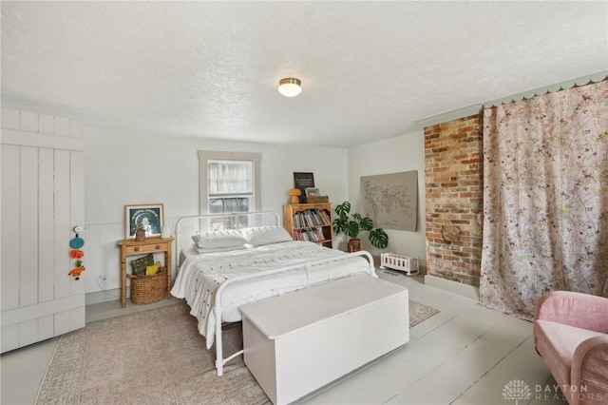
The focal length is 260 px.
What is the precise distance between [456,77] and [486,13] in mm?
844

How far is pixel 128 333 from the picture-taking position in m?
2.55

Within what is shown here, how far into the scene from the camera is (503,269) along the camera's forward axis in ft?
9.27

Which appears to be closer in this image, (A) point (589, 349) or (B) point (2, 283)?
(A) point (589, 349)

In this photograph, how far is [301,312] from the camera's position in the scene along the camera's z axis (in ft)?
6.01

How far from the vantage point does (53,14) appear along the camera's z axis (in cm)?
135

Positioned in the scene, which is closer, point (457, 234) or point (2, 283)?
point (2, 283)

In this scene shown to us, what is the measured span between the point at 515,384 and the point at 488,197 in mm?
1851

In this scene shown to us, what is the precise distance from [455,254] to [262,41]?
10.7ft

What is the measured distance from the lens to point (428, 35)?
5.32 feet

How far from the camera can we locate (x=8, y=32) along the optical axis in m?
1.48

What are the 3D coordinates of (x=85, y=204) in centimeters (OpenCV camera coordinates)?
(-282, 3, 333)

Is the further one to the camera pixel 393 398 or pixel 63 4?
pixel 393 398

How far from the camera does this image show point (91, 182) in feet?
11.1

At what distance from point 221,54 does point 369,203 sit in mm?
3951

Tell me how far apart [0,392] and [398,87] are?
12.7 feet

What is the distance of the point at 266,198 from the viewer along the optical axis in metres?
4.67

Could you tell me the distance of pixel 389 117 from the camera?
3.38 meters

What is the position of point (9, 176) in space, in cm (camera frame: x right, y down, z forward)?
(-255, -23, 223)

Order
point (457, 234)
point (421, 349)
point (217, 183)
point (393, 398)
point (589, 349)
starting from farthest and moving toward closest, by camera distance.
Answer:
point (217, 183), point (457, 234), point (421, 349), point (393, 398), point (589, 349)

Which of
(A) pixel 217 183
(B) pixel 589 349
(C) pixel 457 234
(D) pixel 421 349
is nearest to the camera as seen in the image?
(B) pixel 589 349

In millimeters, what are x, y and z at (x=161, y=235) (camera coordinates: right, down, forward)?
(-2031, 465, 3656)

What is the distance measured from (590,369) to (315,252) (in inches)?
92.3
